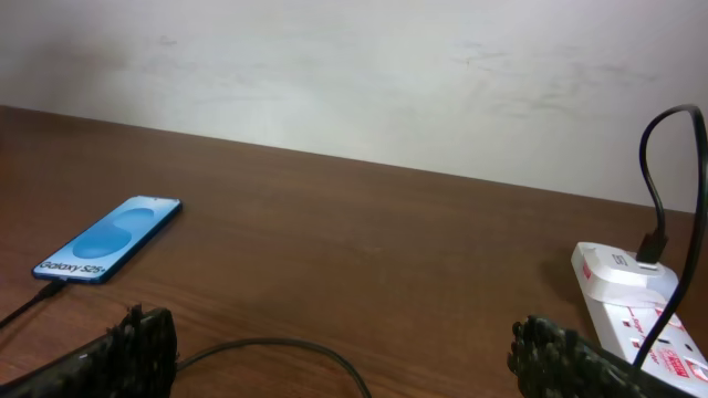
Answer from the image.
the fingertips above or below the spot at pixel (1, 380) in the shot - above
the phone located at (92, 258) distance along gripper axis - 9.2 inches
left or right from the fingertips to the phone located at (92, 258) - left
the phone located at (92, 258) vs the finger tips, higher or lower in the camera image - higher
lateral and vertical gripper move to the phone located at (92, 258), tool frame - 10.5 inches left / 5.4 inches down
